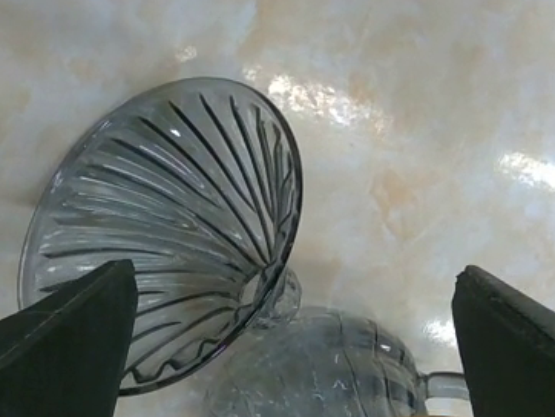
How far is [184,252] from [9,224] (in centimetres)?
6.9

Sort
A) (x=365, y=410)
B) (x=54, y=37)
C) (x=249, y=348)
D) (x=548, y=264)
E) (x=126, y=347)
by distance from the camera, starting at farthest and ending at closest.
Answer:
(x=548, y=264)
(x=249, y=348)
(x=365, y=410)
(x=54, y=37)
(x=126, y=347)

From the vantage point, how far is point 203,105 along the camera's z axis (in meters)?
0.23

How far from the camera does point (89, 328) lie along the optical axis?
4.71 inches

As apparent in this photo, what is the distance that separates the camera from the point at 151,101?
226 mm

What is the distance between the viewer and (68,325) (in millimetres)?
109

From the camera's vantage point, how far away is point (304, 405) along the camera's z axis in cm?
24.6

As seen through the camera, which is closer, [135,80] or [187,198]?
[135,80]

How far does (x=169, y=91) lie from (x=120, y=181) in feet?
0.13

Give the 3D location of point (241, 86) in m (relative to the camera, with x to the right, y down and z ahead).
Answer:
(-0.014, -0.047, 0.233)

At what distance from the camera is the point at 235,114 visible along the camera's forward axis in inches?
9.16

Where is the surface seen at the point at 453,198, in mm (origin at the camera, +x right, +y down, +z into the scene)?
(83, -5, 281)

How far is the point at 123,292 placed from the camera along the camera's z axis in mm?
143

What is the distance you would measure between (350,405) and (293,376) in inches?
1.09

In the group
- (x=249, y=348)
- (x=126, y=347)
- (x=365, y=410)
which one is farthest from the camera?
(x=249, y=348)

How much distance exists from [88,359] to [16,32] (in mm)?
139

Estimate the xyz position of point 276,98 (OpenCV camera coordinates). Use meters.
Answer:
(0.000, -0.044, 0.242)

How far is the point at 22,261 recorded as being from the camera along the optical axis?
9.40 inches

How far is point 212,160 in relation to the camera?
238 millimetres

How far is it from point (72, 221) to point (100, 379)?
0.12m

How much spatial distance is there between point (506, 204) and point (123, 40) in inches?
7.55

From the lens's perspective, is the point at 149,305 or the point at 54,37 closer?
the point at 54,37

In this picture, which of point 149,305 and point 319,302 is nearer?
point 149,305
